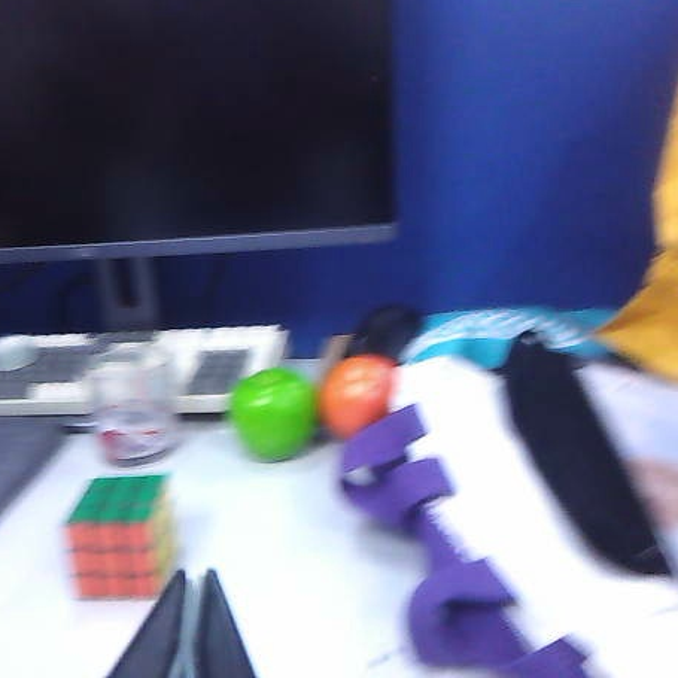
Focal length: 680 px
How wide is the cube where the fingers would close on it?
2.7 in
